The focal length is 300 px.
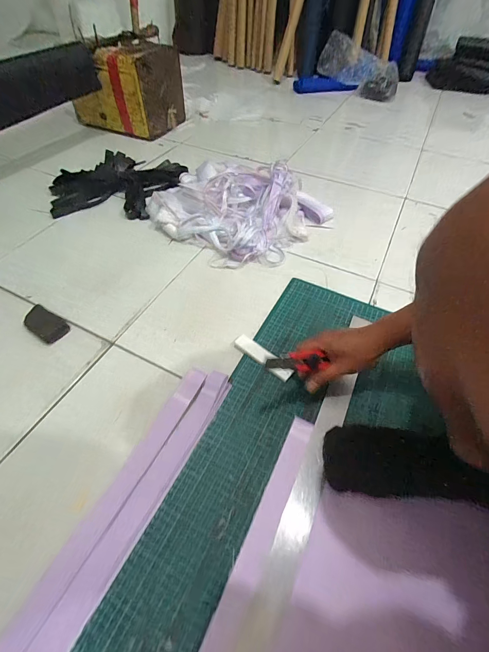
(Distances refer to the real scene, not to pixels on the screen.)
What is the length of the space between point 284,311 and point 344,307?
0.13m

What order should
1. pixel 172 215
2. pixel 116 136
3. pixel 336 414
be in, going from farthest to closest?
1. pixel 116 136
2. pixel 172 215
3. pixel 336 414

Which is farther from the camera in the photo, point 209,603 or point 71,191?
point 71,191

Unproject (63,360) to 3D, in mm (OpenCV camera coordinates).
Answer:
(-318, 61, 530)

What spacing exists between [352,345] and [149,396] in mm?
330

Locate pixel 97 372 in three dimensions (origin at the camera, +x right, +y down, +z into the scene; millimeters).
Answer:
(-252, 80, 515)

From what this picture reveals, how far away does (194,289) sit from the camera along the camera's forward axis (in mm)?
646

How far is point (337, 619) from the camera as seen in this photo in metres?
0.34

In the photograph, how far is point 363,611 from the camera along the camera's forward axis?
0.34 m

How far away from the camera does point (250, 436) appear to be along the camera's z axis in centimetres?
46.2

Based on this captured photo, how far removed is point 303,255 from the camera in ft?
2.38

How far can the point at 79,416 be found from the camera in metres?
0.47

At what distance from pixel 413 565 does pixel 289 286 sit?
482 mm

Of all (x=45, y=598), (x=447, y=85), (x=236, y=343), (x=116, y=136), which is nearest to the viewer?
(x=45, y=598)

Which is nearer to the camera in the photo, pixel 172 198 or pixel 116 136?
pixel 172 198

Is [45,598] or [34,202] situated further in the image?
[34,202]

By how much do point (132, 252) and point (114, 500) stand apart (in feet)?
1.77

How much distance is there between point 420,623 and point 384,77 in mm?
1935

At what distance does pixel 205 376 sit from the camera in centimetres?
49.6

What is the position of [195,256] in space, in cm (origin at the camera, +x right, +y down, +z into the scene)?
(-11.5, -16.4, 70.8)

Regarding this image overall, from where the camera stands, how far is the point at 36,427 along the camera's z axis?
1.460ft

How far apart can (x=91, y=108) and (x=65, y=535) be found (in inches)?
48.25

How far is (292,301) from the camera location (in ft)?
2.05
